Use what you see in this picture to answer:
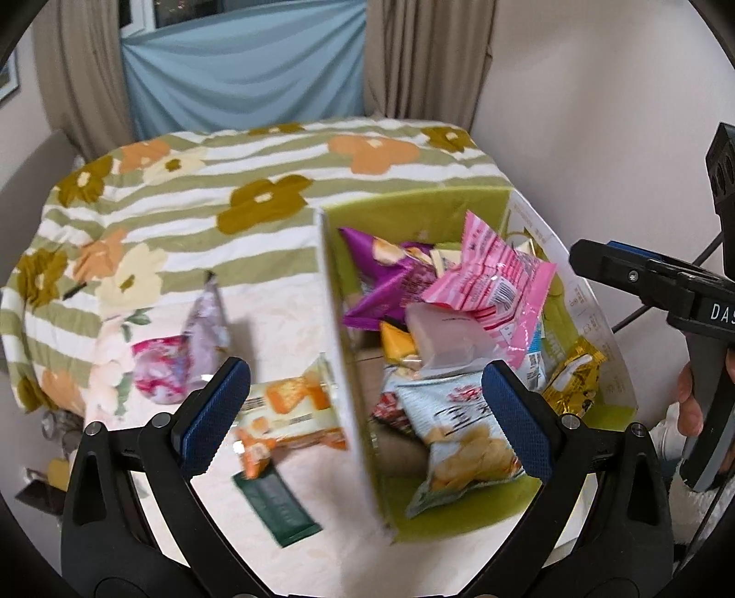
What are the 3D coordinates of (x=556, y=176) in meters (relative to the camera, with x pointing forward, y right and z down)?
(0.782, 0.663, -0.370)

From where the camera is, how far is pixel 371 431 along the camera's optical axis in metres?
0.257

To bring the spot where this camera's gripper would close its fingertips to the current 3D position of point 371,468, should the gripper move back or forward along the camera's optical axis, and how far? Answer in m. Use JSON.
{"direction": "forward", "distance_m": 0.039}

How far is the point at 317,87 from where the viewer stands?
1146 millimetres

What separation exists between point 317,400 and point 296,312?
0.136m

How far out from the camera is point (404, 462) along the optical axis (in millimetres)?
238

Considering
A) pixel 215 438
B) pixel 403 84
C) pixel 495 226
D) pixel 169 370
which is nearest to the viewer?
pixel 215 438

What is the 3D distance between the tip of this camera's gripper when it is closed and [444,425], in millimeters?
93

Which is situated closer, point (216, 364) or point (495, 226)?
point (216, 364)

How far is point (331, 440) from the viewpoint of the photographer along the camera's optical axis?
24.5cm

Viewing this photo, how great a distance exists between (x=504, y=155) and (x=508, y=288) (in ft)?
3.627

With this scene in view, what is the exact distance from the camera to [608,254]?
3.72 inches

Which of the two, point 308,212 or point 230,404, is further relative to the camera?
point 308,212

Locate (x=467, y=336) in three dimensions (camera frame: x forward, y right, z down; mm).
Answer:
(222, 83, 46)

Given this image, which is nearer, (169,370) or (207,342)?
(207,342)

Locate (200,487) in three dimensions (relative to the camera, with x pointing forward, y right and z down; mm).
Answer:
(207, -183, 226)

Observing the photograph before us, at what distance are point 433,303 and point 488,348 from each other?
2.56 inches

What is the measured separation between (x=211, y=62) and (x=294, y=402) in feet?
4.837

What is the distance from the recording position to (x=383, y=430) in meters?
0.258

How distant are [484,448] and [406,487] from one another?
0.366 feet

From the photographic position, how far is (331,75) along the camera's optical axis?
3.632 feet

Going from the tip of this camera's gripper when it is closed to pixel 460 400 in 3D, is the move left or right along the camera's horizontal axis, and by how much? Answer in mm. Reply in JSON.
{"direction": "right", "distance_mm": 67}

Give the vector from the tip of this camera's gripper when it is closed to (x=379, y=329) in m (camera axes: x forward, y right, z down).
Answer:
(0.136, 0.012, 0.010)

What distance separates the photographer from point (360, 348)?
12.35 inches

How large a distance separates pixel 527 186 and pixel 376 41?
0.862m

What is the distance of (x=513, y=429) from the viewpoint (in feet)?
0.251

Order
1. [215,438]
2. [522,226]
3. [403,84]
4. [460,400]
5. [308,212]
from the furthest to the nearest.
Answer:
1. [403,84]
2. [308,212]
3. [522,226]
4. [460,400]
5. [215,438]
